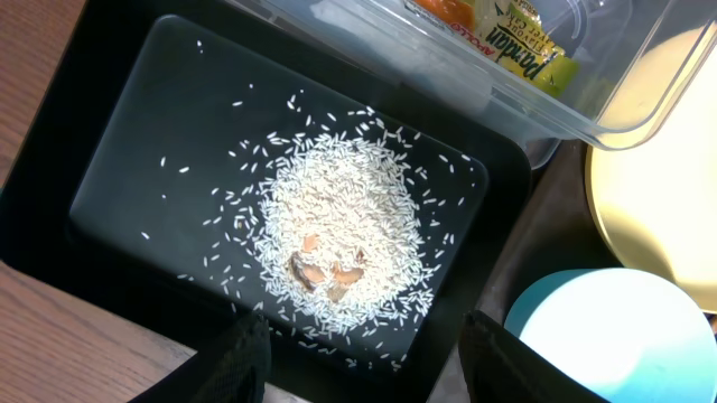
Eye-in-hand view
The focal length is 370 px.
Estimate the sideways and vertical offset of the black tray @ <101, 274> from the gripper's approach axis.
Left by 16.7 centimeters and down by 7.2 centimeters.

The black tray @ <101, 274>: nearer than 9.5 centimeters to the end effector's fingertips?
No.

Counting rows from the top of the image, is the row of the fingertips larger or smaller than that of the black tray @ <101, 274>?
Larger.

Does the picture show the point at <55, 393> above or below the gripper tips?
Below.

